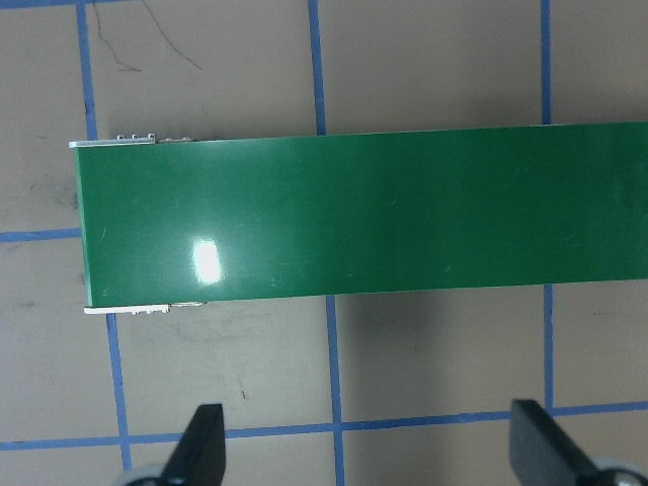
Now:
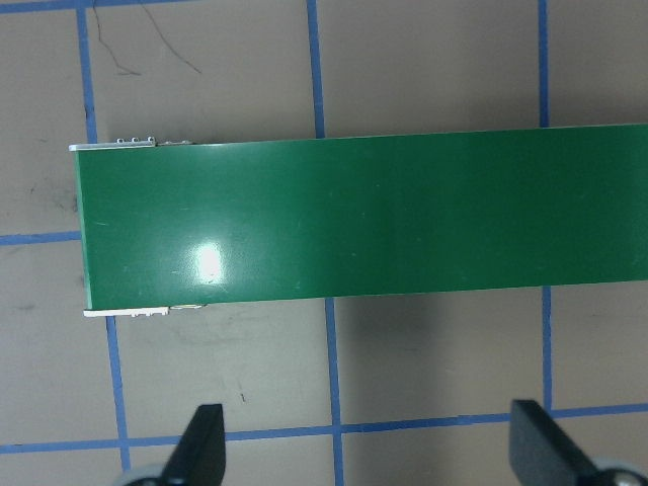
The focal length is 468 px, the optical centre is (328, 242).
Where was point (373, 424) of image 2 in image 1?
[373, 422]
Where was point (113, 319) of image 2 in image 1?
[114, 316]
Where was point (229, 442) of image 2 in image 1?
[230, 440]
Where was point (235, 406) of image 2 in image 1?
[236, 404]
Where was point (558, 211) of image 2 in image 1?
[560, 208]
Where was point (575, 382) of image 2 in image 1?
[576, 380]
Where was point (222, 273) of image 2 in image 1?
[222, 271]
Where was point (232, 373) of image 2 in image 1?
[232, 370]
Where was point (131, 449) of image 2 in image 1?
[131, 446]
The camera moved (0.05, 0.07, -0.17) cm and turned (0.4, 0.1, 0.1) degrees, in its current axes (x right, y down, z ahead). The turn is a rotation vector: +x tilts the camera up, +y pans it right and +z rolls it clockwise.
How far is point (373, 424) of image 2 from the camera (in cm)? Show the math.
Same point in image 1: (373, 422)
Lens distortion: small
With the camera's turn undone = (373, 422) rotated by (-0.4, -0.1, -0.1) degrees = (373, 426)
Shift in y = 426 - 424 = 2 px, too small to triangulate
Depth ≈ 53.0 cm
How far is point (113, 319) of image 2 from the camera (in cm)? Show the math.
Same point in image 1: (114, 316)
Lens distortion: small
With the camera's turn undone = (114, 316) rotated by (-0.4, -0.1, -0.1) degrees = (113, 320)
Shift in y = 320 - 319 = 1 px, too small to triangulate
Depth ≈ 51.6 cm
